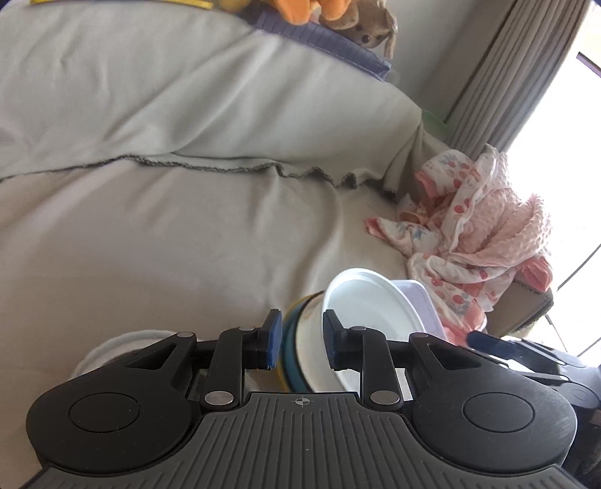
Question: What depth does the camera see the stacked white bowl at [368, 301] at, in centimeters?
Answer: 26.4 cm

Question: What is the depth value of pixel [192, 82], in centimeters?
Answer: 38.3 cm

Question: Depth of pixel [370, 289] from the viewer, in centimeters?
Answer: 25.9 cm

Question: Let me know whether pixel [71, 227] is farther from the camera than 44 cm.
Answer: no

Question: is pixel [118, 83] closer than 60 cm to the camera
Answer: yes

